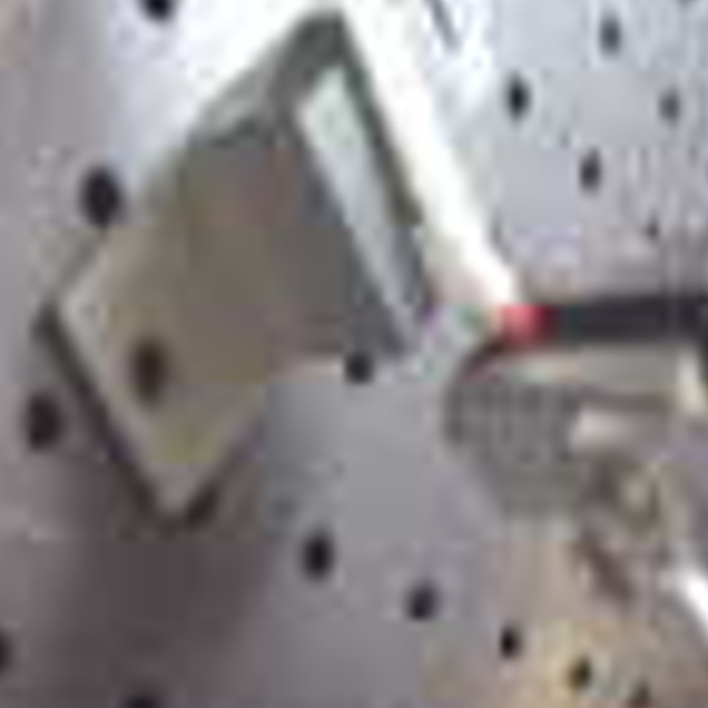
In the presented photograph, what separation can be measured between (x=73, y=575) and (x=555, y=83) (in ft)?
0.387

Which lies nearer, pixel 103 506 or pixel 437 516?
pixel 103 506

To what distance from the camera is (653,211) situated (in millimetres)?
220

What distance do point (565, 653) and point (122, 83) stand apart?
0.121 meters

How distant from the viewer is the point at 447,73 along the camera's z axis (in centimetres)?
14.0

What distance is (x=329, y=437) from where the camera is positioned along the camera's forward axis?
16.1 cm

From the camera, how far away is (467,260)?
0.128 meters

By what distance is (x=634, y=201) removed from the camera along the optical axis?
21.5 cm

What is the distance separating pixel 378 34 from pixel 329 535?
0.215 feet

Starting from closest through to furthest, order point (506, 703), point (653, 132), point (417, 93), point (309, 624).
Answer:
point (417, 93) < point (309, 624) < point (506, 703) < point (653, 132)

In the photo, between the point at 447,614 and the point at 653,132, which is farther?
the point at 653,132

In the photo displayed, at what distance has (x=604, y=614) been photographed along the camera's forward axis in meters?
0.209

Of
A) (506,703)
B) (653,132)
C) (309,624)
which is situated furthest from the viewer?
(653,132)

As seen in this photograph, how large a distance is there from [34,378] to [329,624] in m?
0.058

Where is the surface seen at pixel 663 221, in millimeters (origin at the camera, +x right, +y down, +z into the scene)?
(69, -22, 223)

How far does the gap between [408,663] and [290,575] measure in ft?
0.094

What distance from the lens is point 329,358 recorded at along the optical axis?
0.146 metres

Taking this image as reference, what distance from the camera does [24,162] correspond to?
129mm

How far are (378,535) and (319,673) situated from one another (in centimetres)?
2.0

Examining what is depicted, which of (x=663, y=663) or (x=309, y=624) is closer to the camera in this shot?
(x=309, y=624)

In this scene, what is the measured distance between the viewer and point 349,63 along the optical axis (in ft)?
0.429

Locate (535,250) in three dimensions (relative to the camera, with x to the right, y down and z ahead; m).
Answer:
(0.034, -0.015, 0.194)

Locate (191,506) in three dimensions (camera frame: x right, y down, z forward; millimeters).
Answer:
(-24, 17, 151)
